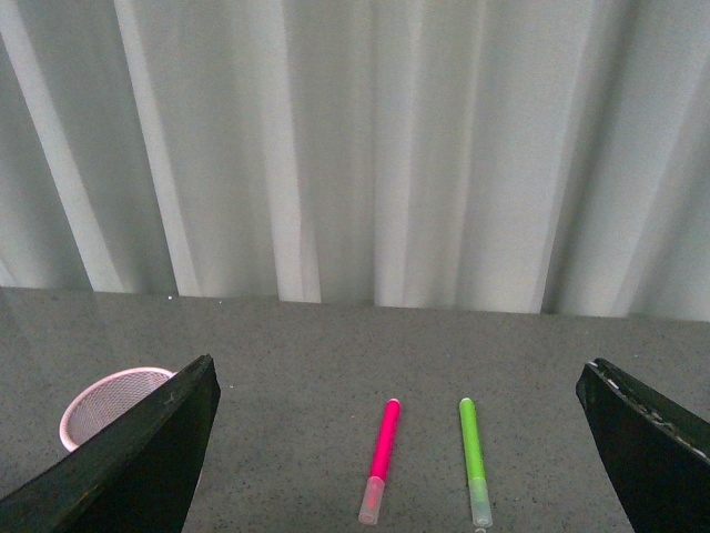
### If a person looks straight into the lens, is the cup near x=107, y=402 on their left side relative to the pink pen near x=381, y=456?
no

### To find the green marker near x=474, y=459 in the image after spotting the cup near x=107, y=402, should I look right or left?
right

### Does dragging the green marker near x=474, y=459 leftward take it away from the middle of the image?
no

